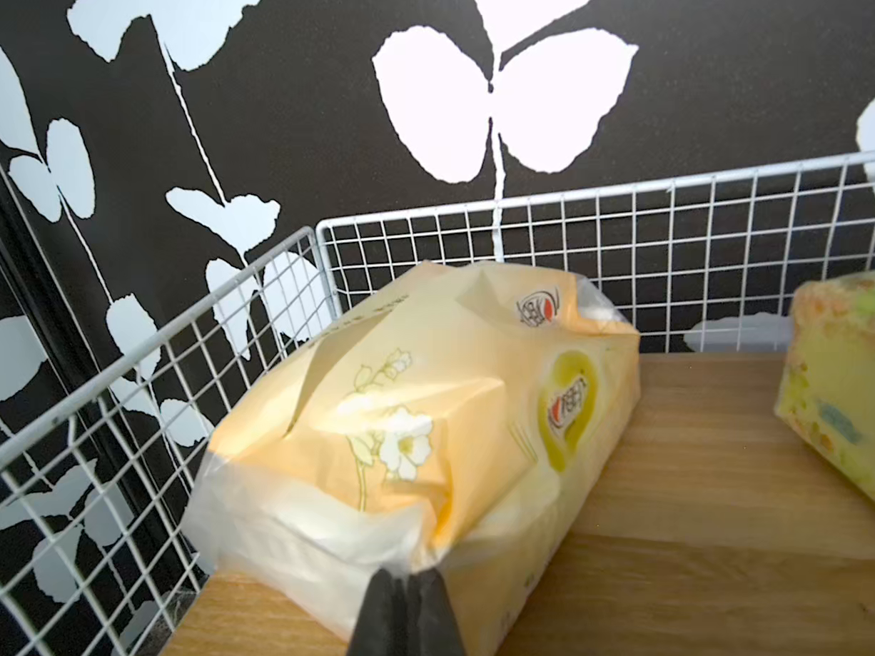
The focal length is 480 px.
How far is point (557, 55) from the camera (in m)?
0.240
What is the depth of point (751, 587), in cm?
11.7
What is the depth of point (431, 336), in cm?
12.7
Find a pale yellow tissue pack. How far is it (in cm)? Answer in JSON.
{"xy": [417, 447], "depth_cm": 10.8}
